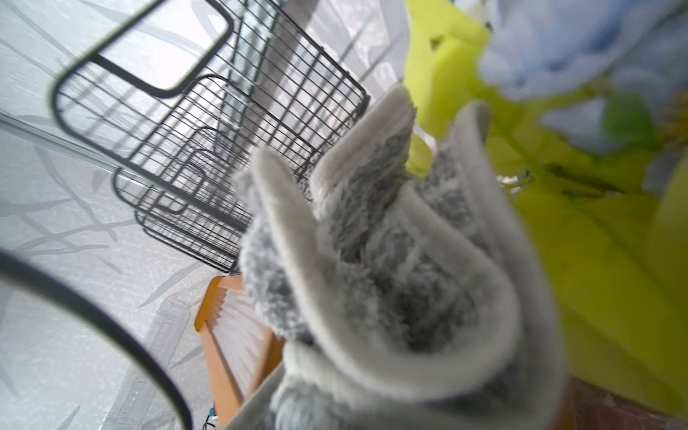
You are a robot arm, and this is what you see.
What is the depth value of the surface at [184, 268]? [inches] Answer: 31.1 in
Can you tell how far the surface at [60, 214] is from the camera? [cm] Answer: 66.3 cm
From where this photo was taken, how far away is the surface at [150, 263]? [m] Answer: 0.744 m
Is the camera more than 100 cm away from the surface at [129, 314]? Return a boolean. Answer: False
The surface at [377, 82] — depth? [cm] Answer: 30.4 cm
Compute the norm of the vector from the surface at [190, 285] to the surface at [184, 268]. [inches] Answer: 2.1 in
